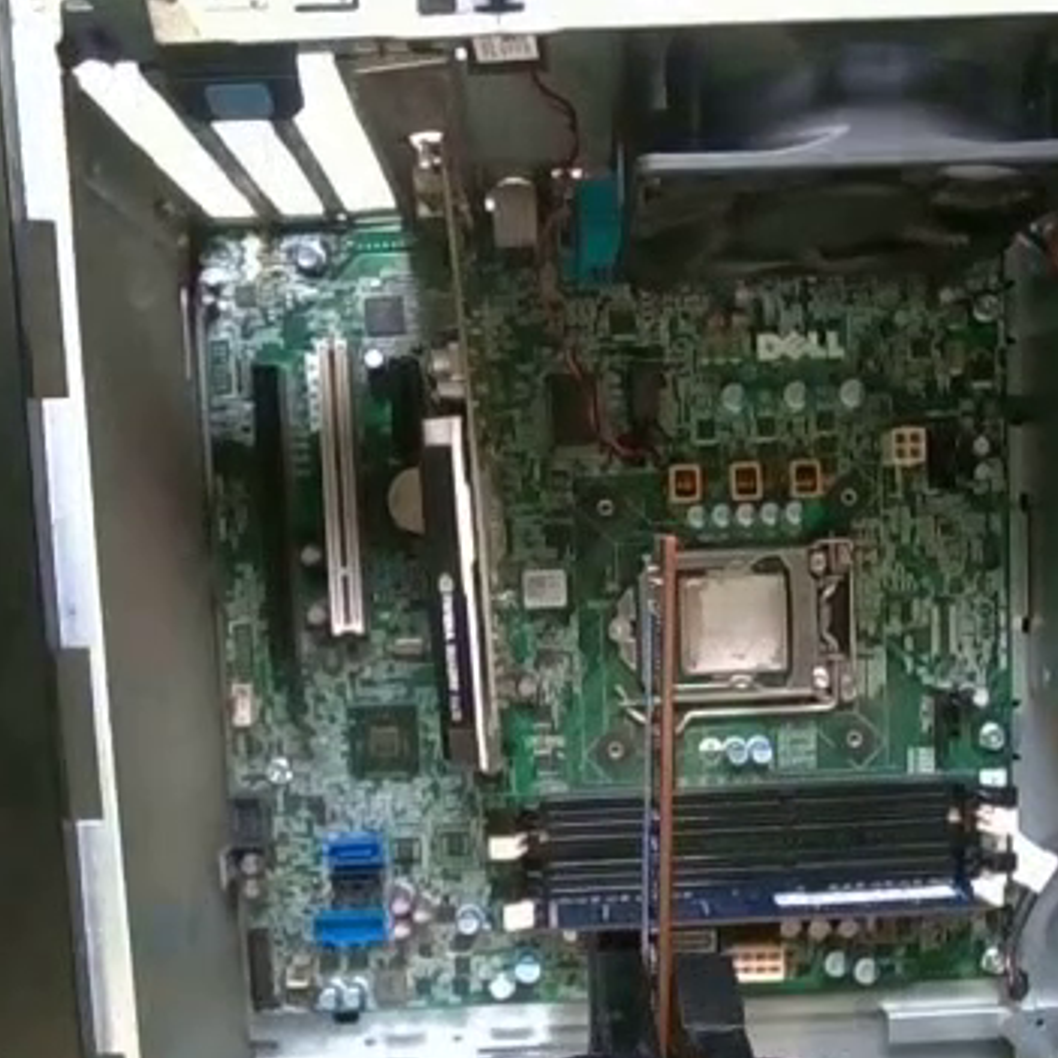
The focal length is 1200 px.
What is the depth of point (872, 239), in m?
0.285
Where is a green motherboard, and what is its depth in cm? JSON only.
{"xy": [809, 429], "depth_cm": 36.5}
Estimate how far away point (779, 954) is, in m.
0.370
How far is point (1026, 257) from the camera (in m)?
0.362
